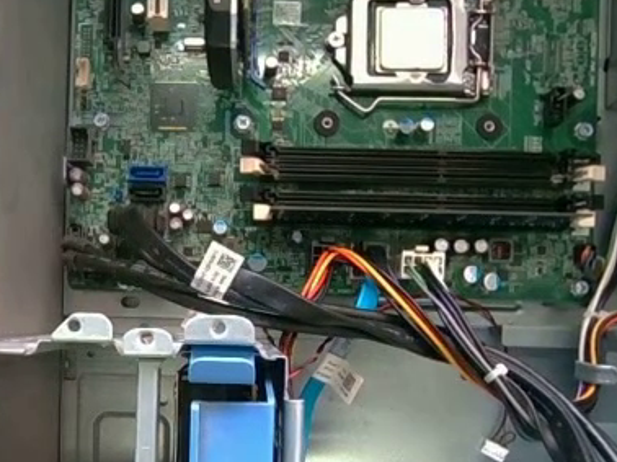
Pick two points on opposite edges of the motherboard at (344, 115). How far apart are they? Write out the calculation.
True size ≈ 24.3 cm
Edge pixels: (71, 115), (598, 115)
Size in the image = 598 − 71 = 527 px
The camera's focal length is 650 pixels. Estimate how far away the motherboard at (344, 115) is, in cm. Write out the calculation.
Depth = focal length × true size / size in the image = 650 × 24.3 / 527 = 30.0 cm
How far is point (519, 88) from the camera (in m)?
0.295
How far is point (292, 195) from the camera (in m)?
0.288
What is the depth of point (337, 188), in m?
0.291
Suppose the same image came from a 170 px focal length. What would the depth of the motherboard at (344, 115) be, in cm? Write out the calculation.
Depth = focal length × true size / size in the image = 170 × 24.3 / 527 = 7.8 cm
